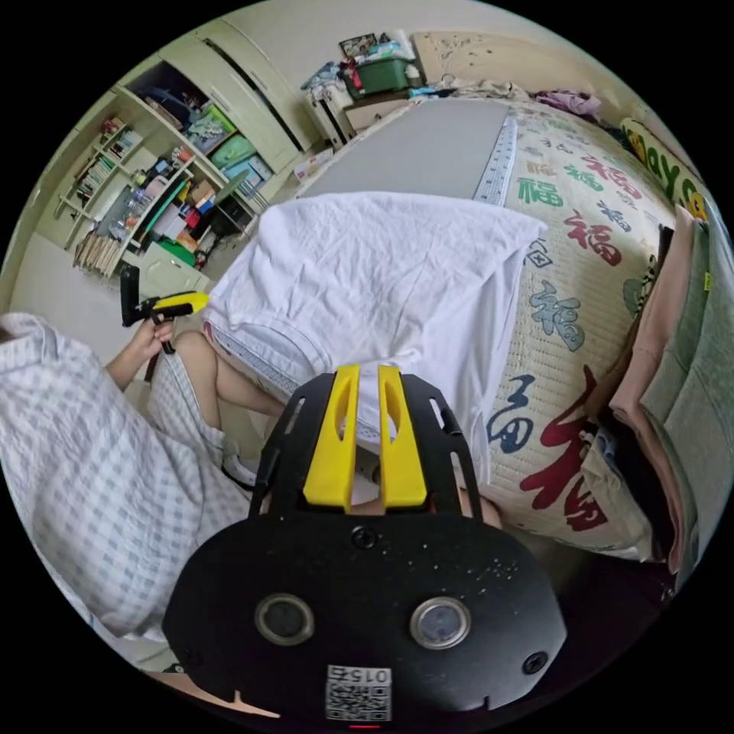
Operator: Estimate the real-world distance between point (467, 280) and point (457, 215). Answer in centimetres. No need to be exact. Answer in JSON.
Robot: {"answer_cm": 19}
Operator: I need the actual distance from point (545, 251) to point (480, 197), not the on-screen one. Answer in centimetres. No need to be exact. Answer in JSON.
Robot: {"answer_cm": 21}
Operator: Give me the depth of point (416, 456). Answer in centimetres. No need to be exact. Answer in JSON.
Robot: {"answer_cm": 7}
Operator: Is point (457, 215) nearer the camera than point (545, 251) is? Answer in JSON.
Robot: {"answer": false}
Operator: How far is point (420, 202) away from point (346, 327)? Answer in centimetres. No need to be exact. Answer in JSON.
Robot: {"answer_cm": 36}
